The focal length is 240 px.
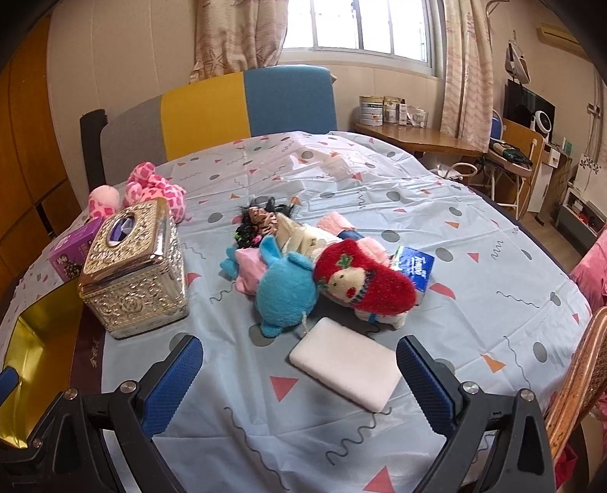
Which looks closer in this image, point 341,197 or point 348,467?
point 348,467

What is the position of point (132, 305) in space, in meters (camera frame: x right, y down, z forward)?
(-0.186, 0.060, 0.202)

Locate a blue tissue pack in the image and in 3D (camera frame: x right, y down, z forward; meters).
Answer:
[417, 267], at (0.138, 0.024, 0.265)

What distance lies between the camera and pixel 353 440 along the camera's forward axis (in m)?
0.140

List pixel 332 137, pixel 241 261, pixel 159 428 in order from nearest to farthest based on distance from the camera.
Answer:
pixel 159 428 < pixel 241 261 < pixel 332 137

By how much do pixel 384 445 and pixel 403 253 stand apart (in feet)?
0.746

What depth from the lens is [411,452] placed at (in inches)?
4.81

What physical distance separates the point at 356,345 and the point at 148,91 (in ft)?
4.682

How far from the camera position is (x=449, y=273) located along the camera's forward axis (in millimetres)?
289

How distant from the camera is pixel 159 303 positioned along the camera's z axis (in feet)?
0.726

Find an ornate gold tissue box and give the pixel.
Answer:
(137, 267)

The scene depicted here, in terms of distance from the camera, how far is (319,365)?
0.188 meters

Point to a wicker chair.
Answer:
(582, 364)

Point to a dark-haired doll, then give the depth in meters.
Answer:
(262,221), 0.298 meters

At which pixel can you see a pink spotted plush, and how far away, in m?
(154, 190), 0.367 m

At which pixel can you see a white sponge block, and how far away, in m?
[345,364], 0.187 m

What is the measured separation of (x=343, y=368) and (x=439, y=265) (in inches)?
8.54

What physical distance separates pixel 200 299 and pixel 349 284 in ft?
0.627

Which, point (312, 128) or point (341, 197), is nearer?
point (341, 197)

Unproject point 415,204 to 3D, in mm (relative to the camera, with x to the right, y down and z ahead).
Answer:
(226, -89, 437)

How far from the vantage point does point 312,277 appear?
22.2cm

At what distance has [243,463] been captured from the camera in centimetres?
12.4

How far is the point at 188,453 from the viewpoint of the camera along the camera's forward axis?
125 millimetres
